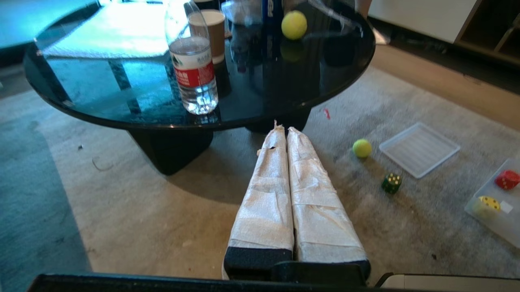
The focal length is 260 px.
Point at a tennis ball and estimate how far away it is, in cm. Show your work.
Pixel: (295, 20)
Edges: (281, 25), (306, 25)
Span in the image = 306 - 281 = 25 px
Real span ~ 6.4 cm
Distance = focal length * real span / span in the image = 260 * 6.4 / 25 = 66.6 cm
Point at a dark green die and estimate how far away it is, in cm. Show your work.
Pixel: (391, 185)
Edges: (387, 192), (395, 174)
Span in the image = sqrt((395 - 387)**2 + (192 - 174)**2) = 20 px
Real span ~ 6.7 cm
Distance = focal length * real span / span in the image = 260 * 6.7 / 20 = 87.1 cm
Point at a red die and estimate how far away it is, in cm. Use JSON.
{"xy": [508, 179], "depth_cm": 87.6}
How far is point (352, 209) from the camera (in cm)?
85.1
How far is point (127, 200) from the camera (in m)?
0.88
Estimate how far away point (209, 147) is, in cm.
104.4
